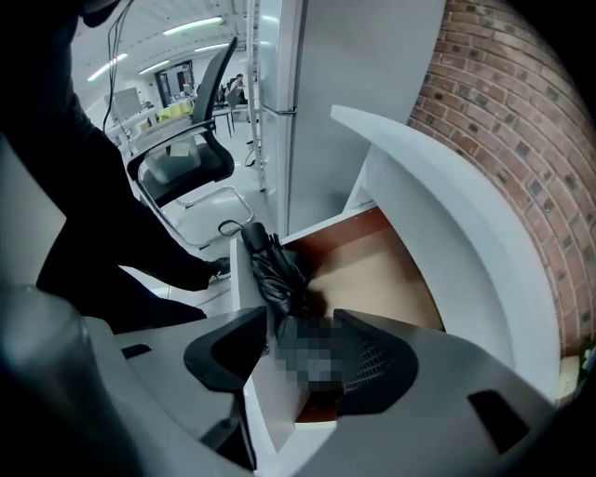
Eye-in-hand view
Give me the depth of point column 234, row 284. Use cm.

Approximately 17.6 centimeters

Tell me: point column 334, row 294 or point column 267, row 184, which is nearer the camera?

Point column 334, row 294

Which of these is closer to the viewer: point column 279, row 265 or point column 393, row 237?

Point column 279, row 265

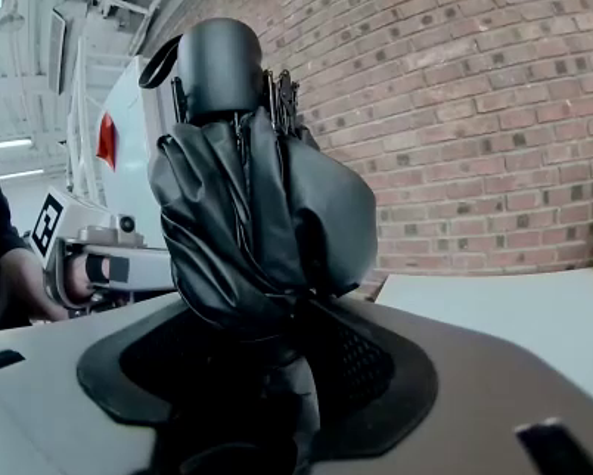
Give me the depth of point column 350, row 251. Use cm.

Approximately 8.8 centimeters

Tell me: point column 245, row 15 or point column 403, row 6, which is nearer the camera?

Point column 403, row 6

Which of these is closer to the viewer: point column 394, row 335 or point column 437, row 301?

Point column 394, row 335

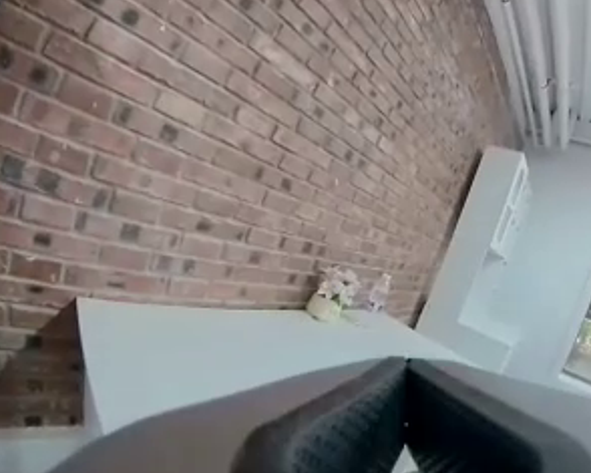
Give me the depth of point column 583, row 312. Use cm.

Approximately 196.9 centimeters

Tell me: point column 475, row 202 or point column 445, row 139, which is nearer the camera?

Point column 445, row 139

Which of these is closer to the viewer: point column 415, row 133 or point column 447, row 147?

Point column 415, row 133

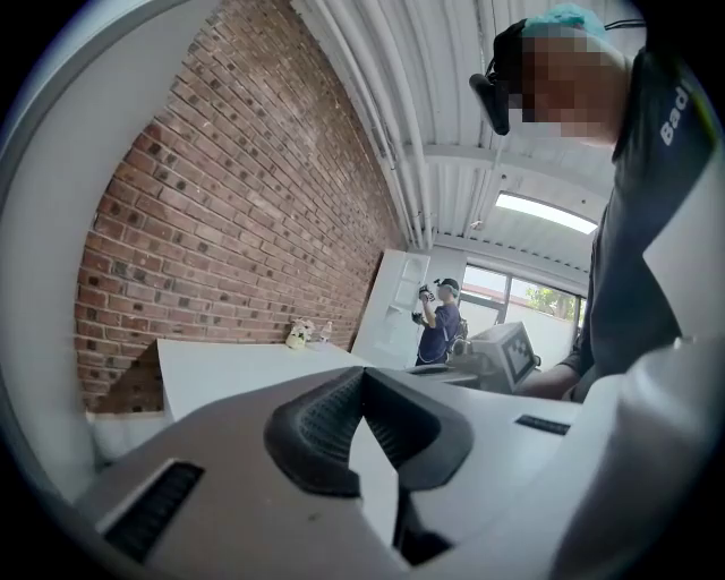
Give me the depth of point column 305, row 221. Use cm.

Approximately 97.5 centimeters

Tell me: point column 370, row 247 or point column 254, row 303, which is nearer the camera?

Point column 254, row 303

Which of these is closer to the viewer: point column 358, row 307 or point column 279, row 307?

Point column 279, row 307

